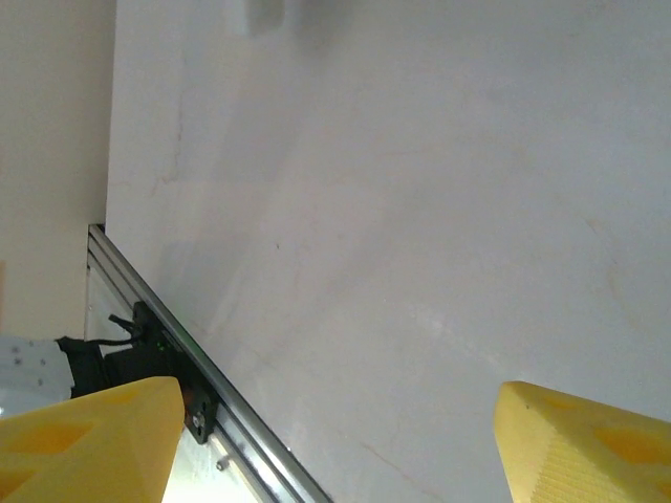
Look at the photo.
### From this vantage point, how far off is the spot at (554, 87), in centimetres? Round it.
18

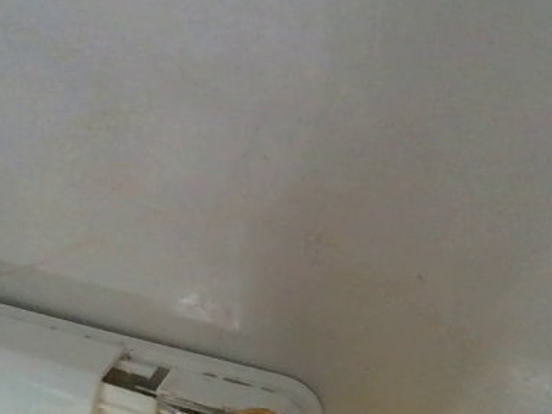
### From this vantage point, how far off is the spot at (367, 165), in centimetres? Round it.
8

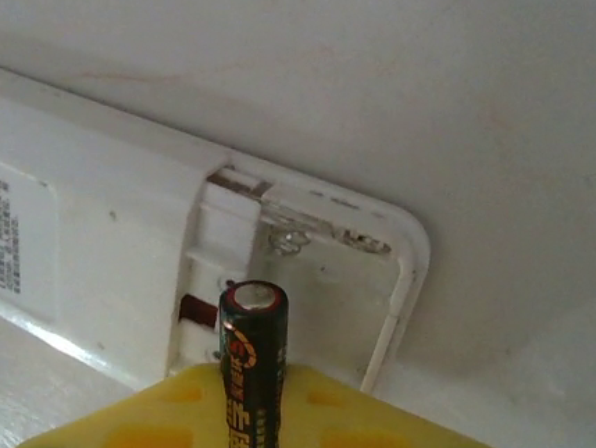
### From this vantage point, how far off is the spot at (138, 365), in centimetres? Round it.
10

